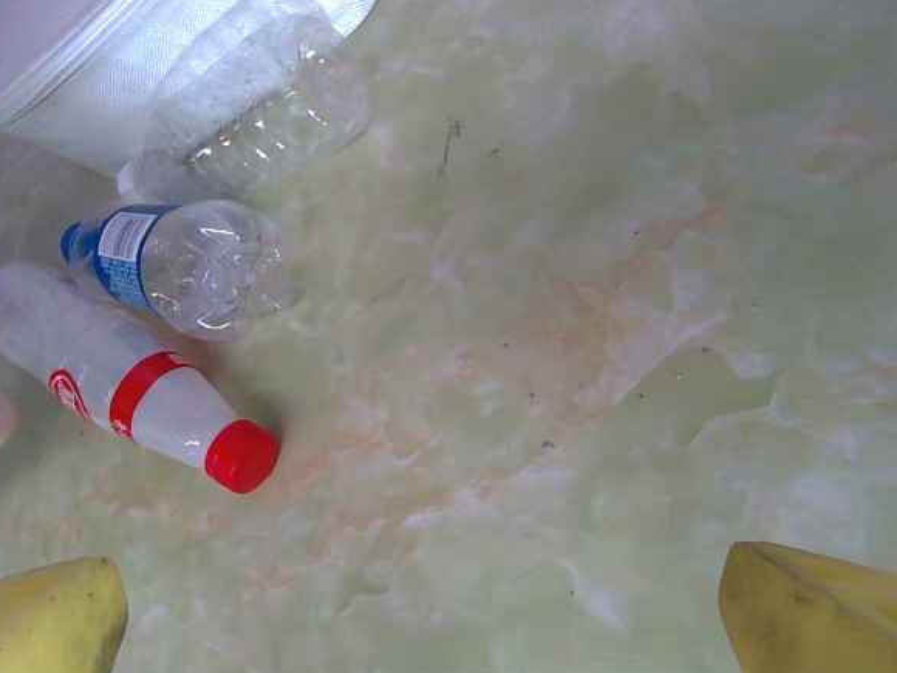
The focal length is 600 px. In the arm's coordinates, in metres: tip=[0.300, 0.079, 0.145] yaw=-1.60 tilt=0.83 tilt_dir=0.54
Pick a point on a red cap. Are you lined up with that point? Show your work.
Red cap: at (242, 455)
Spot straight below the gripper: (620, 527)
Gap right in the image ≈ -0.151 m
Gap up in the image ≈ 0.031 m
Image right, in the arm's axes = (cos(yaw), sin(yaw)) = (cos(-1.60), sin(-1.60)) = (-0.029, -1.000)
Image up, in the arm's axes = (-sin(yaw), cos(yaw)) = (1.000, -0.029)
Move = gap right * image right + gap up * image up = -0.151 * (-0.029, -1.000) + 0.031 * (1.000, -0.029) = (0.035, 0.150) m
Goal = tip + move = (0.300, 0.079) + (0.035, 0.150) = (0.335, 0.229) m
Length of the move = sqrt(0.035^2 + 0.150^2) = 0.154 m
Lined up (within 0.02 m)? 0.154 >= 0.02, so no
